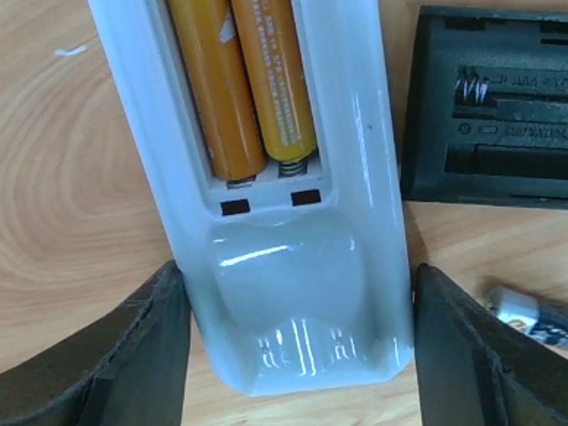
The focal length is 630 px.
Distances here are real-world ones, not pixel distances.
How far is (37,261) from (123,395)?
0.082 meters

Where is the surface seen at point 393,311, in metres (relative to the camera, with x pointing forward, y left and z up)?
(0.134, -0.023, -0.021)

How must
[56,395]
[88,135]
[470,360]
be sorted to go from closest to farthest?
[56,395] → [470,360] → [88,135]

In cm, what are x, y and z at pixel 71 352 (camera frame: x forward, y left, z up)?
(9.4, 3.1, -2.0)

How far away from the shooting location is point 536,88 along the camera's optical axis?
11.4 cm

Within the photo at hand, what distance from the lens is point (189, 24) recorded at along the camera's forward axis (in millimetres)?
107

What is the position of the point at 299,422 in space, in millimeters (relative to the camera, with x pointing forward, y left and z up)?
(177, -4, -58)

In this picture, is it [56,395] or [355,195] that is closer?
[56,395]

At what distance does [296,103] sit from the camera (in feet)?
0.369

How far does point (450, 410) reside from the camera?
0.356 ft

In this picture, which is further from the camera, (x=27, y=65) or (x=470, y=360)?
(x=27, y=65)

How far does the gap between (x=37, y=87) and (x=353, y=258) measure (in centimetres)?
7.5

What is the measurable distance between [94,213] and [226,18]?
0.063m

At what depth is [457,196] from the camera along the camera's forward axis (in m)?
0.127

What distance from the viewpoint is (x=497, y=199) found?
12.6 cm

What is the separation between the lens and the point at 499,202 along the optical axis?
0.127 meters

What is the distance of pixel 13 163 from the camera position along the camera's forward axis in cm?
14.4

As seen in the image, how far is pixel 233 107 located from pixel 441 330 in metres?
0.056

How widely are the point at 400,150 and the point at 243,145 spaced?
0.034 m

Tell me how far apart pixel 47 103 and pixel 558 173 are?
0.348ft

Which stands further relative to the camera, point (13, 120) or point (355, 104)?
point (13, 120)

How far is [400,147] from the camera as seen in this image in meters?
0.130

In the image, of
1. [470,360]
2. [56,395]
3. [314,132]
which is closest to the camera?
[56,395]
